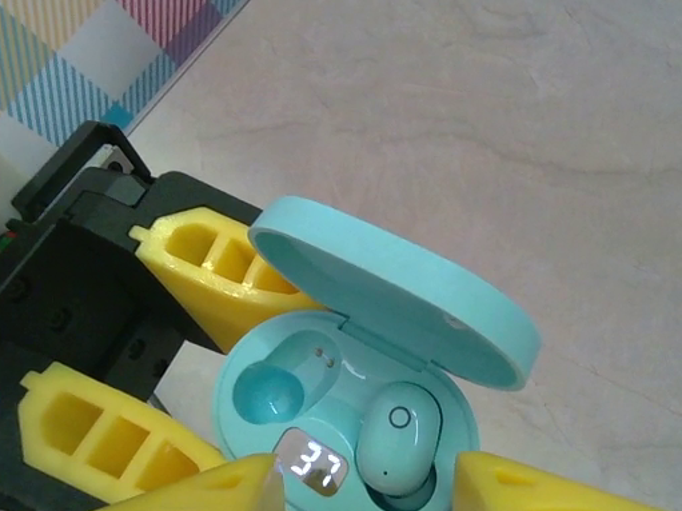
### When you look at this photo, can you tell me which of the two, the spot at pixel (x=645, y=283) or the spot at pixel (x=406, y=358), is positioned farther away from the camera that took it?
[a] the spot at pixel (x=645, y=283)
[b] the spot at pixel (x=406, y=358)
[a]

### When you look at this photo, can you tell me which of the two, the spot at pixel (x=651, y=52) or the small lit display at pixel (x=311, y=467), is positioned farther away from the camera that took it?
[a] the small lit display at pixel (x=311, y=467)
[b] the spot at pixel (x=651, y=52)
[b]

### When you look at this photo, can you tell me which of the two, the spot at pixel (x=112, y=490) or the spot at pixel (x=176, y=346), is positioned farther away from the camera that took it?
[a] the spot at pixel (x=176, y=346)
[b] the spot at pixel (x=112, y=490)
[a]

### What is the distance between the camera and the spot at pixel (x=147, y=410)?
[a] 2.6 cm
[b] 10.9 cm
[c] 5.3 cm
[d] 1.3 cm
[b]

